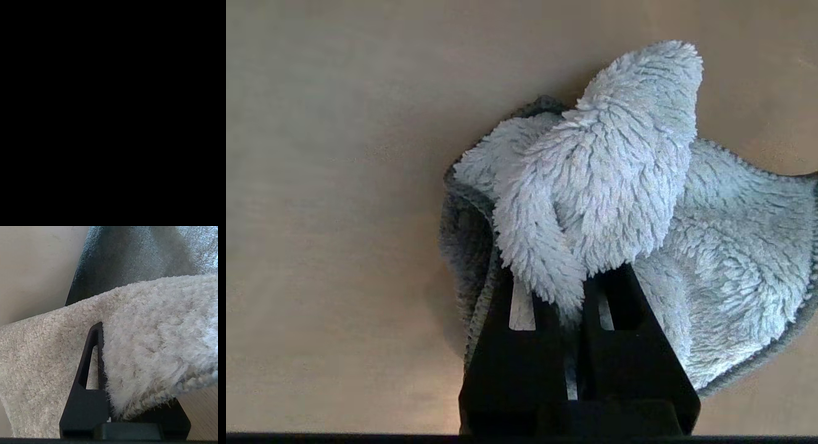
What's the distance from my viewpoint to the surface at [55, 394]? Roughly is fine. -> 16 cm, roughly.
How far from the surface at [65, 345] is the surface at [51, 393]? Roughly is fine. -> Approximately 4 cm.
Say the depth of the surface at [51, 393]. Roughly is fine. -> The camera is 16 cm from the surface at [51, 393].
How far off is the surface at [23, 387] from whoever took this picture? Roughly is fine. -> Maybe 18 cm.
